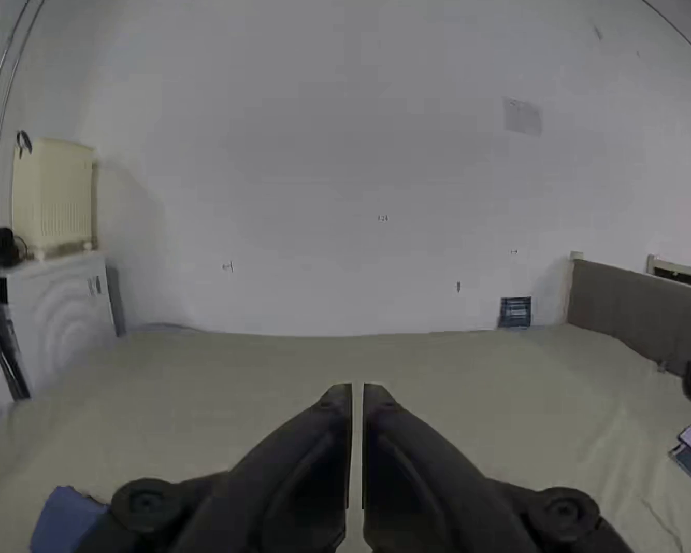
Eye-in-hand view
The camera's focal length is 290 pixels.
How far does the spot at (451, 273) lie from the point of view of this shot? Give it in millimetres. 1189 millimetres or so.
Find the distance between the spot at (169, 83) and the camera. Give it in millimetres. About 1015 millimetres from the camera.
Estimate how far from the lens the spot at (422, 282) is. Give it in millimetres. Depth: 1194 millimetres.
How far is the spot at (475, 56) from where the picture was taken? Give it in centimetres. It's 100.3 centimetres away.
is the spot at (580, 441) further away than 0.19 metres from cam Yes
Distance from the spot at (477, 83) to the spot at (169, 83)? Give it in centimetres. They're about 141.8 centimetres apart.
